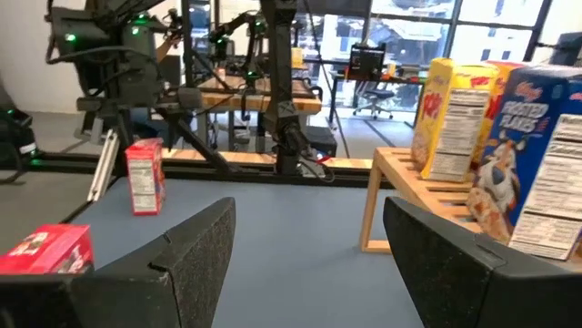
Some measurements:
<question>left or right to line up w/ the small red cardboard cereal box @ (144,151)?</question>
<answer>left</answer>
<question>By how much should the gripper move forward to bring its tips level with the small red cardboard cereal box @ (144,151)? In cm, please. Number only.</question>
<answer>36</answer>
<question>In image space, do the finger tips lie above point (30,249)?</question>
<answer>yes</answer>
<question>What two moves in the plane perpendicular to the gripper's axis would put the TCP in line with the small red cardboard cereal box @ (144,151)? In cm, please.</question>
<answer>left 24, down 10</answer>
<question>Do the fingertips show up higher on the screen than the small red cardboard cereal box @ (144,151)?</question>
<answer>no</answer>
